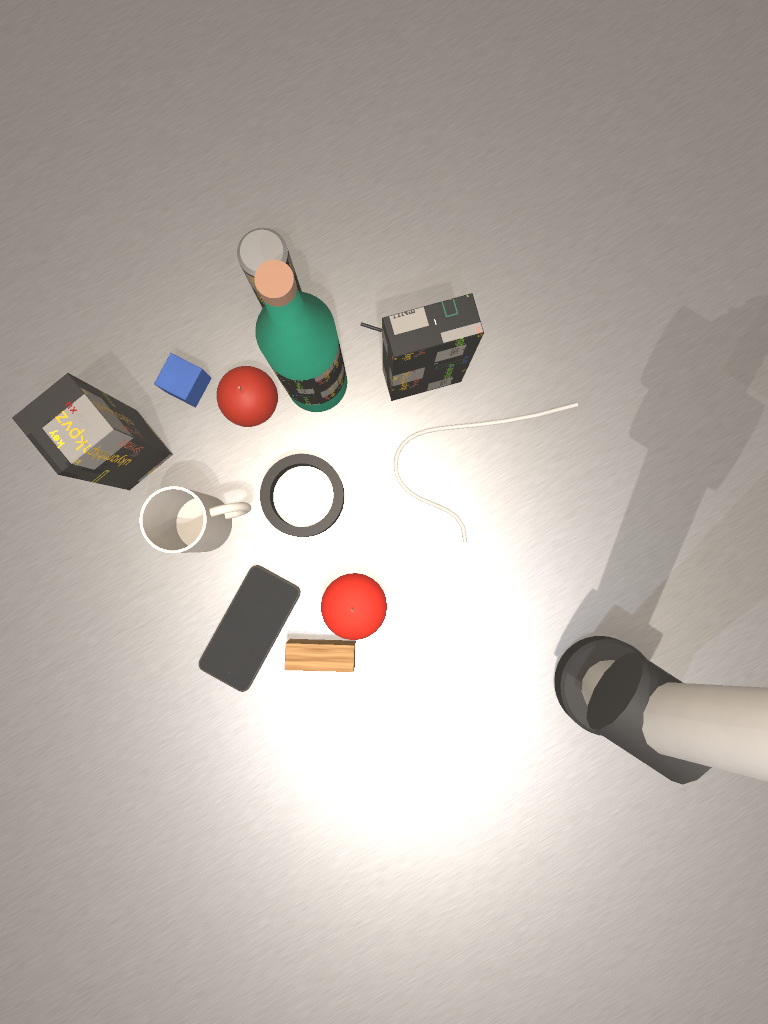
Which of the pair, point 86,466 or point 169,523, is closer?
point 86,466

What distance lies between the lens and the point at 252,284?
684 millimetres

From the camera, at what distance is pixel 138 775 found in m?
0.753

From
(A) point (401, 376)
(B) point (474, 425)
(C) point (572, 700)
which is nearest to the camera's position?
(A) point (401, 376)

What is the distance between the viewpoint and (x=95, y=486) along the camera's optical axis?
0.771 meters

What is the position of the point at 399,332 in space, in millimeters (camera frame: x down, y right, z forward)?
(-171, 15, 597)

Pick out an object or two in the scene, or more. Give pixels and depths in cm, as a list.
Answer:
- block (183,380): 73.6 cm
- bottle (299,340): 55.6 cm

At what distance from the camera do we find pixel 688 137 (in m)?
0.794

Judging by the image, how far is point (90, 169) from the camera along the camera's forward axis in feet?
2.601

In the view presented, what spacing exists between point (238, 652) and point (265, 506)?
178 millimetres

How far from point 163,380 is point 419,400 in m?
0.306

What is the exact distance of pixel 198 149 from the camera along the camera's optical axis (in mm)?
794

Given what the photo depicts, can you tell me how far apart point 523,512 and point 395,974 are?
1.864 ft

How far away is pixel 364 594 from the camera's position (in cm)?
69.8

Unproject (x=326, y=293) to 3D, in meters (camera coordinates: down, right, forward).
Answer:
(-0.273, -0.072, 0.784)

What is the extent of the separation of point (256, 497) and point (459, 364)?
29.1 centimetres

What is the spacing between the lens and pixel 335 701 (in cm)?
75.7

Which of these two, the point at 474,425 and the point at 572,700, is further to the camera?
the point at 474,425
